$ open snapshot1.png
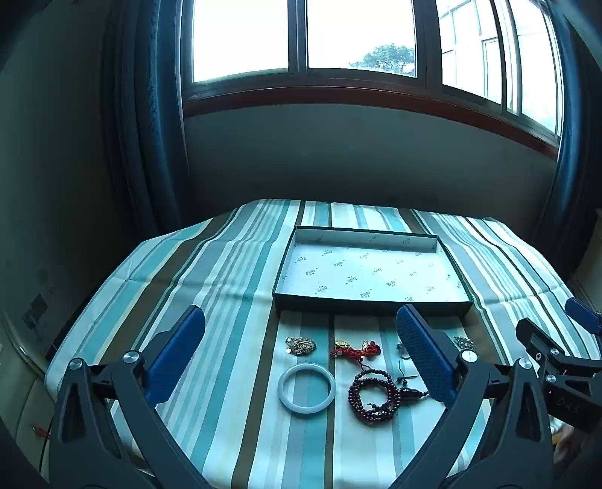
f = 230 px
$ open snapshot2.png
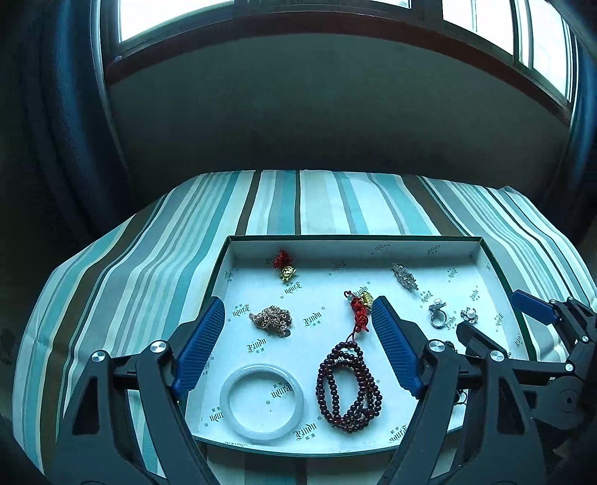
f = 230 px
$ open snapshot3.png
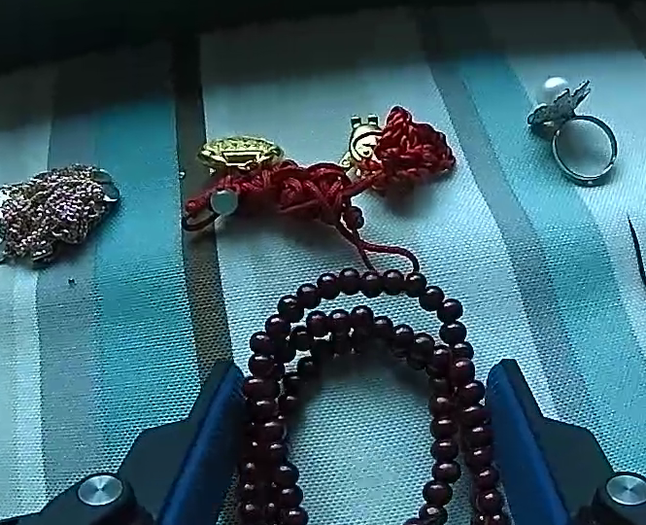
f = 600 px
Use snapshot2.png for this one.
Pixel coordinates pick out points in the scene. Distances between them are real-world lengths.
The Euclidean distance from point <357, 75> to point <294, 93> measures 181mm.
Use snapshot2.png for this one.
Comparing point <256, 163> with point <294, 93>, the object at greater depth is point <256, 163>.
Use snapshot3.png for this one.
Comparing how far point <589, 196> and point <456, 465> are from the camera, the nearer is point <456, 465>.
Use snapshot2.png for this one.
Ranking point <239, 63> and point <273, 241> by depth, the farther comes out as point <239, 63>.
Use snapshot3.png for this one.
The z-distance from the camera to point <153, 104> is 168mm.
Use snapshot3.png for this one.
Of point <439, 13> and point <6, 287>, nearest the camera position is point <6, 287>.
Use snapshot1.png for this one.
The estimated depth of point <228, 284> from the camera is 397mm.
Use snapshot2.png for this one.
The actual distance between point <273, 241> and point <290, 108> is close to 484mm.
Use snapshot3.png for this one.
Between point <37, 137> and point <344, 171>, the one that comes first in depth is point <344, 171>.
